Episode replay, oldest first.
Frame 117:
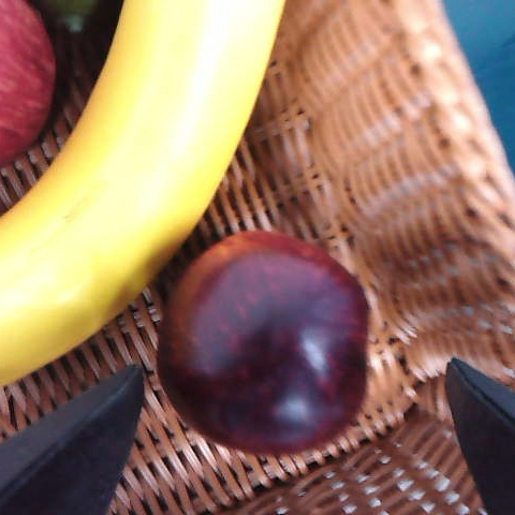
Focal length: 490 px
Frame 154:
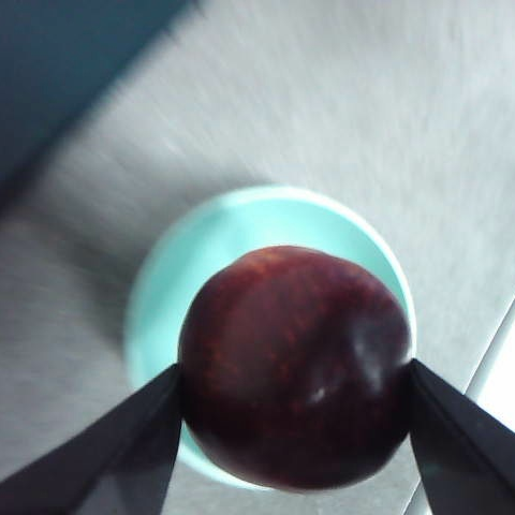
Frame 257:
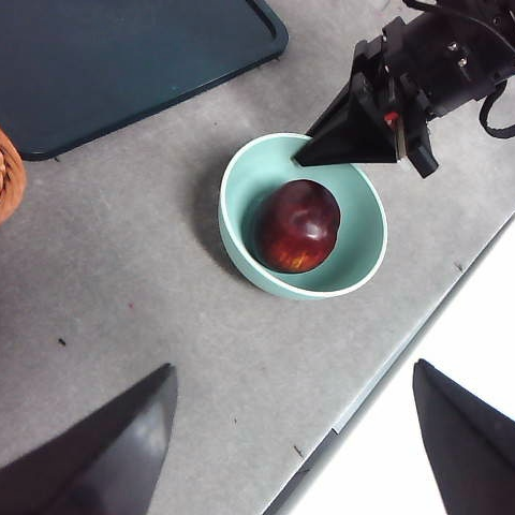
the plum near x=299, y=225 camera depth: 31.5 centimeters
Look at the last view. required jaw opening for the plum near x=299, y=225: 5.3 centimeters
